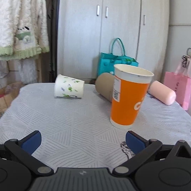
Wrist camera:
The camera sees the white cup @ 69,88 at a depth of 37.8 centimetres.
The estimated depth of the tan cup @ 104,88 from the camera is 39.5 centimetres.
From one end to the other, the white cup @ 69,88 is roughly 8.6 centimetres.
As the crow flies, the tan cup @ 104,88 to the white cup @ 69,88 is 10.6 centimetres.
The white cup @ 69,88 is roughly 6.0 centimetres across.
